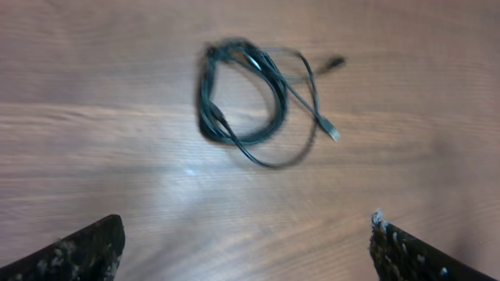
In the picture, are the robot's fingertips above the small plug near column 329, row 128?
No.
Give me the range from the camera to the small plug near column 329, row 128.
38.6 centimetres.
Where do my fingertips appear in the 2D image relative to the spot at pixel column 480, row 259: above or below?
Above.
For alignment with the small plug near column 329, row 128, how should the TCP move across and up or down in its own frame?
Right: 12.0 centimetres; down: 8.0 centimetres.
